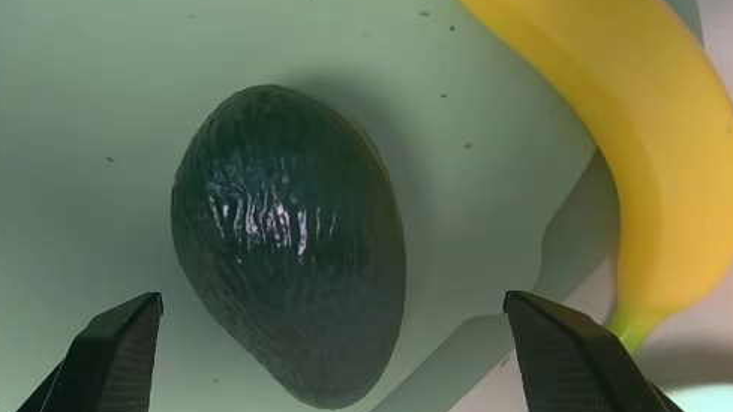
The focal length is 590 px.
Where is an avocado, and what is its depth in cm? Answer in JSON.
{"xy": [290, 262], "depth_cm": 14.1}
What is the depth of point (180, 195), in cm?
14.6
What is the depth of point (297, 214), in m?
0.137
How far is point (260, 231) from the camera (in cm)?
13.9
